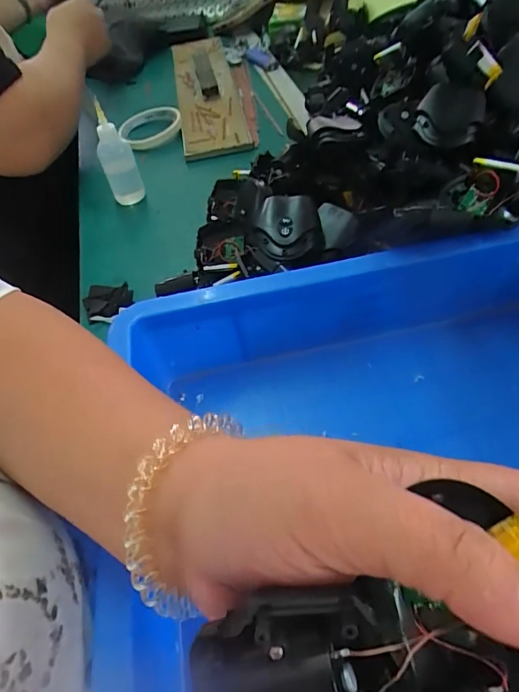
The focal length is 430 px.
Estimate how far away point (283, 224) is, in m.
0.338
